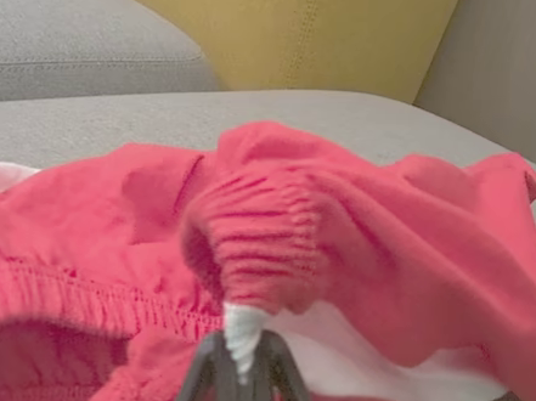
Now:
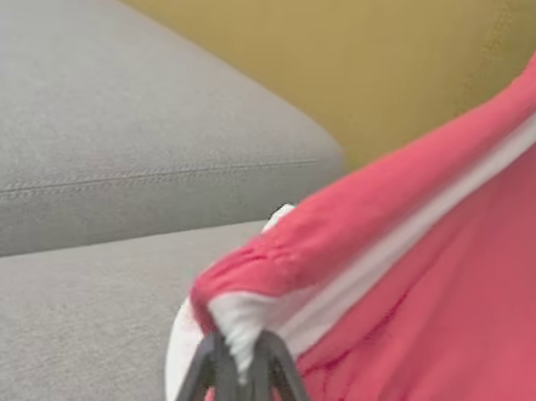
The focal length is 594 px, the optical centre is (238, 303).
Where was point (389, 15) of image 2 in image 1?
out of view
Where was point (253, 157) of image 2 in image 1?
[105, 52]
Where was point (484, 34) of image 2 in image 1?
out of view
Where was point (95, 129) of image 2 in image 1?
out of view
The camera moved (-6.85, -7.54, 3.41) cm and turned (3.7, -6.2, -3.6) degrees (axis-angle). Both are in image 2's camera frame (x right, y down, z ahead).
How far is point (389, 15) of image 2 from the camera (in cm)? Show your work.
In image 1: out of view, so can't triangulate
Estimated depth ≈ 66.9 cm
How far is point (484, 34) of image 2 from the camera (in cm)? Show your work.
In image 1: out of view, so can't triangulate
Estimated depth ≈ 60.0 cm
